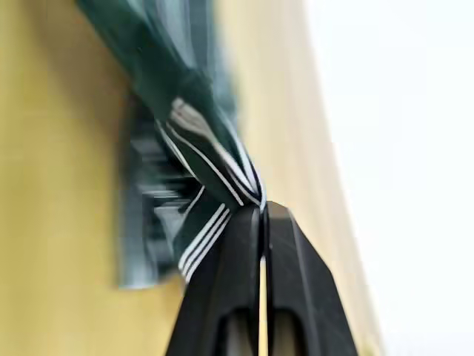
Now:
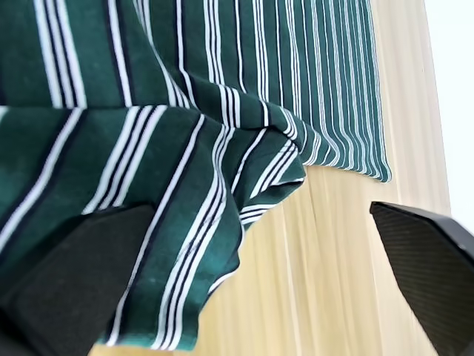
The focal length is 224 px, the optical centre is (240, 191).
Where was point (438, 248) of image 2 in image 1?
on the gripper
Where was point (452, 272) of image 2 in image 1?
on the gripper
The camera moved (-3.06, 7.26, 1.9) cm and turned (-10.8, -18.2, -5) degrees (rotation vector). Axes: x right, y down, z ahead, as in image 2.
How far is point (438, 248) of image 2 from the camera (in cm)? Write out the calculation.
Match in image 1: it moves with the camera, so can't triangulate
Estimated depth ~ 6.3 cm
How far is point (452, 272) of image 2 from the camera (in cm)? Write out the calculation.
Match in image 1: it moves with the camera, so can't triangulate
Estimated depth ~ 5.9 cm
